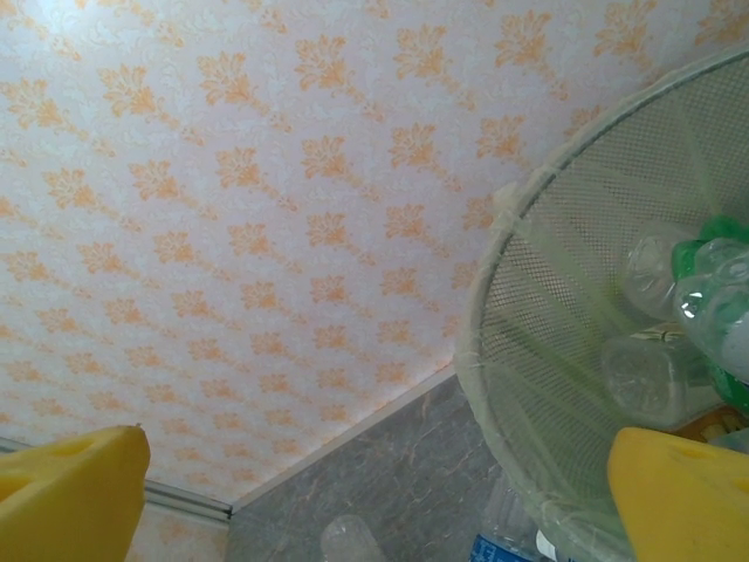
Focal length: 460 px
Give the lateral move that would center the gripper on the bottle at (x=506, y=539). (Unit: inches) 4.7 right
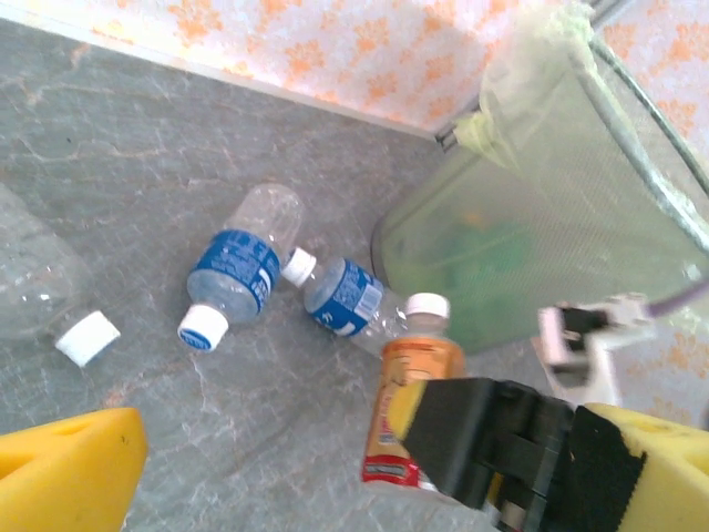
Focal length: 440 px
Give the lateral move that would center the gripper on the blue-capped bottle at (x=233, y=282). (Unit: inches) 3.5 left
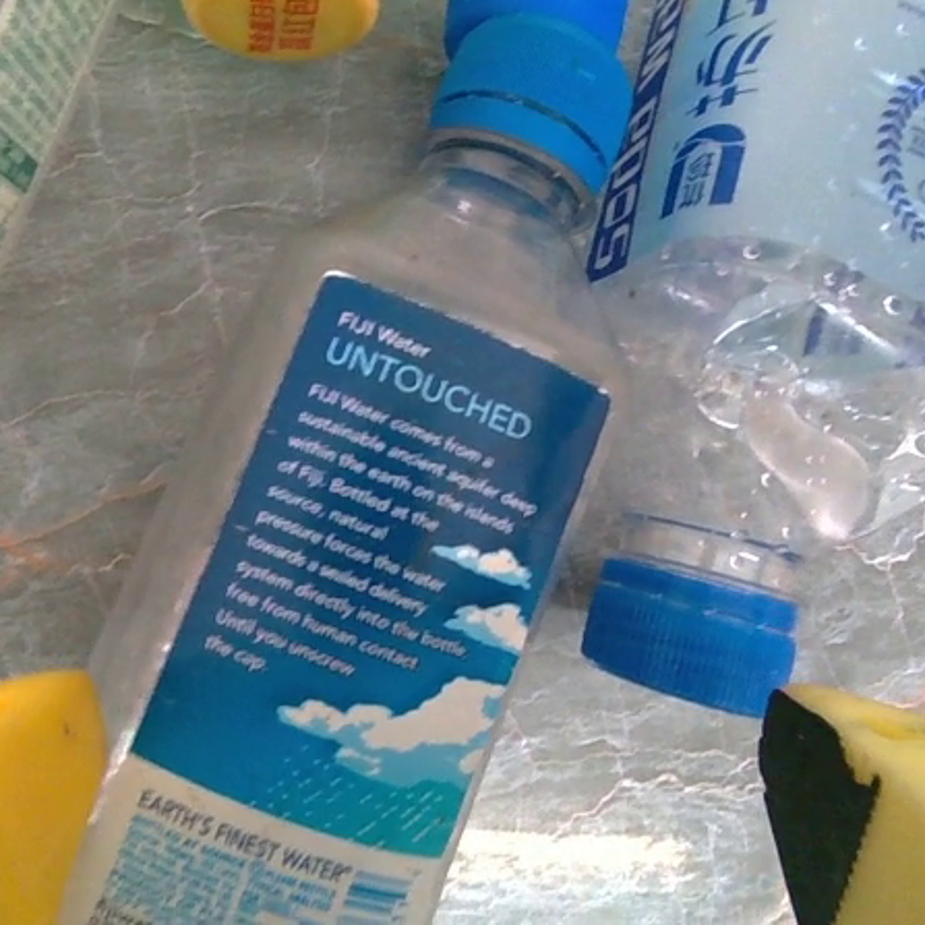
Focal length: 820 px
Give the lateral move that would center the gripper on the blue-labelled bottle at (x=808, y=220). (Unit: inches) 2.0 right
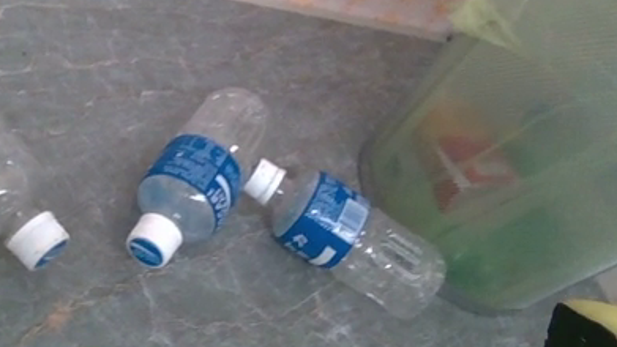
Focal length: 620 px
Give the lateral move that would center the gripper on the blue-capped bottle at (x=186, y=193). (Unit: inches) 1.3 left
